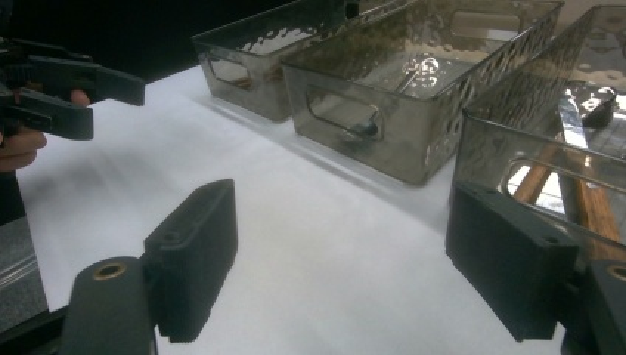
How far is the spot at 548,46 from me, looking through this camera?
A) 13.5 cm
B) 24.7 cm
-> B
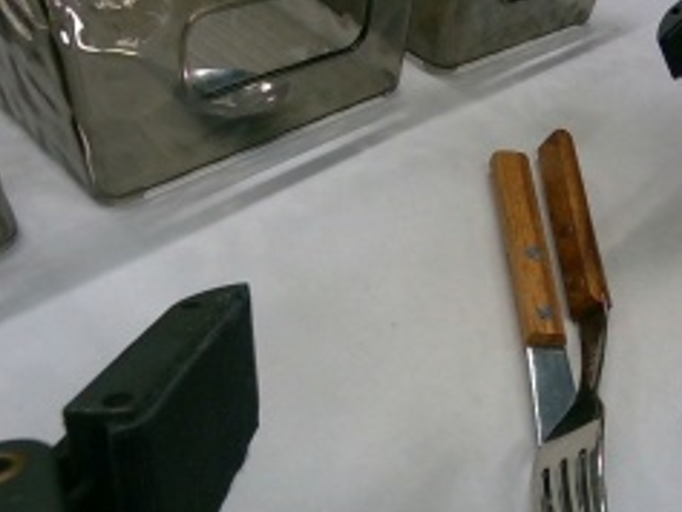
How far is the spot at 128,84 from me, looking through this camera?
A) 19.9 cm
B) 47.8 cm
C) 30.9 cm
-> A
